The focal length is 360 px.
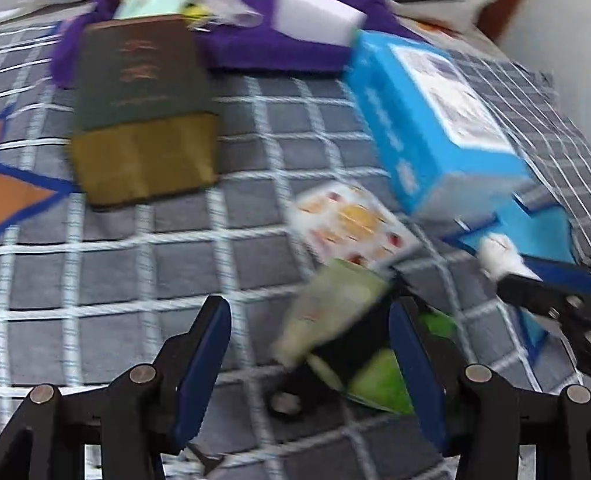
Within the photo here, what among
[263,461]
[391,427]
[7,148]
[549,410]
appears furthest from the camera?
[7,148]

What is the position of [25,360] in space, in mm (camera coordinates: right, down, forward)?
(-131, 61, 131)

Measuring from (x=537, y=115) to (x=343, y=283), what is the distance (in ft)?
1.39

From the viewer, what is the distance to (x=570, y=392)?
5.8 centimetres

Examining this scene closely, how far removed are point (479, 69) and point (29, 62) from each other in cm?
54.8

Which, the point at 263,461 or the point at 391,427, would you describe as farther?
the point at 391,427

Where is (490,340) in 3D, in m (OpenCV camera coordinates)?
(0.122, 0.066, 0.198)

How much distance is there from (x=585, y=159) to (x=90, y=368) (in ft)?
1.83

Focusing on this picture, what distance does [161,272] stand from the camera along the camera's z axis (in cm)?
17.5

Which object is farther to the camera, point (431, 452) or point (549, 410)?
point (431, 452)

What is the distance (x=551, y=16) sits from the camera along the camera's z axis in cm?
47.9

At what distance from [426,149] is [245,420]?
0.18m

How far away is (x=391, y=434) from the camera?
0.516ft

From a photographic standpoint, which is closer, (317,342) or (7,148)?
(317,342)

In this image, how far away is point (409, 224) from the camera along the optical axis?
0.751 feet

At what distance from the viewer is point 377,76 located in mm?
243

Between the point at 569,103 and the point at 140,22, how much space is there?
727mm

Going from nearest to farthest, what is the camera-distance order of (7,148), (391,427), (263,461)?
1. (263,461)
2. (391,427)
3. (7,148)

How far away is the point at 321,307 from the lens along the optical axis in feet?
0.53

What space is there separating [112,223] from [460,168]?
20.1cm

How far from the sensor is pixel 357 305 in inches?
6.49

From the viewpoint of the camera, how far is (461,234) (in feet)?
0.77

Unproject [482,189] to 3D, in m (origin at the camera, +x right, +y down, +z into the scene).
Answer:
(0.122, -0.031, 0.211)
